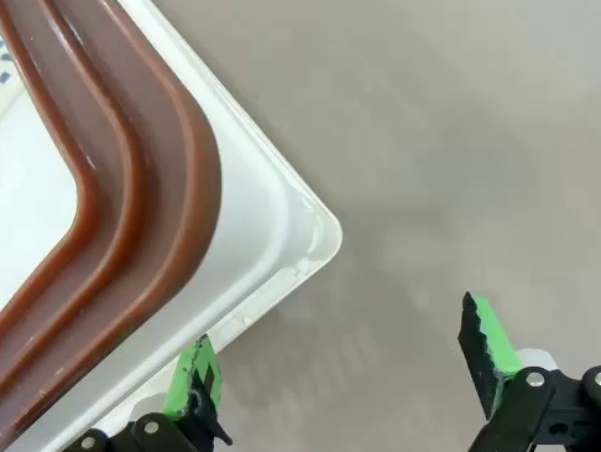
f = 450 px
<question>distance camera point (x=503, y=55)</question>
<answer>9.3 inches</answer>
<question>Range to point (x=588, y=292)?</question>
<answer>8.7 inches</answer>
<question>Distance of point (x=254, y=52) from the lens?</question>
<answer>10.3 inches</answer>
<question>Of point (x=29, y=155) and point (x=358, y=437), which has the smaller depth?</question>
<answer>point (x=358, y=437)</answer>
